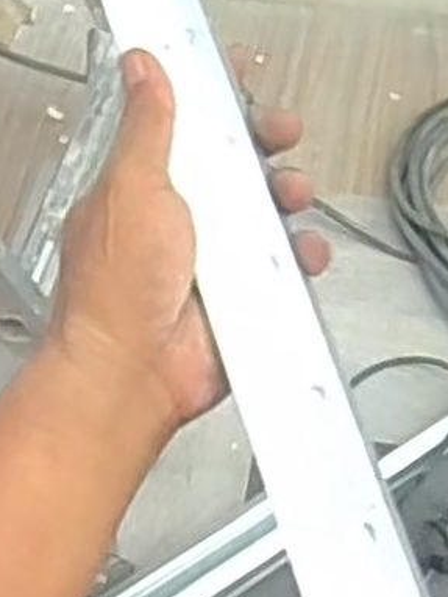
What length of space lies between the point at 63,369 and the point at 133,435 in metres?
0.038

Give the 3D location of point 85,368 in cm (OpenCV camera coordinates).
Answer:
(-4.8, 2.4, 38.6)

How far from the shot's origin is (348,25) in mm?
1374

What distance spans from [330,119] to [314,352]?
3.010 feet

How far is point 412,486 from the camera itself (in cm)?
98.0

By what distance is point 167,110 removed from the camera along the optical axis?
1.383 ft

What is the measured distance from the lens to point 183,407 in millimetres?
410

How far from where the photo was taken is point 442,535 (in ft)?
3.092

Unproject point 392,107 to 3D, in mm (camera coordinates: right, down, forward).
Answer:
(196, -222, 1268)

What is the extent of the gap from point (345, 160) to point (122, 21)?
80.7 cm

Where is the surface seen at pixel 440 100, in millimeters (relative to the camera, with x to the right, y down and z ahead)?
(252, -230, 1268)

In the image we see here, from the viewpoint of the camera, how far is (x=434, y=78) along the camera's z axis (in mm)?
1297

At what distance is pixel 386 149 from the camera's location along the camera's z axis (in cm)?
123.1

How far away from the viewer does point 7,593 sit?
380mm

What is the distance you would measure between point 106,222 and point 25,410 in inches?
2.78

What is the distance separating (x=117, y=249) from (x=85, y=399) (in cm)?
5.4

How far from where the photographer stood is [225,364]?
1.344 feet

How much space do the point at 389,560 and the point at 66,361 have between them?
0.130 m
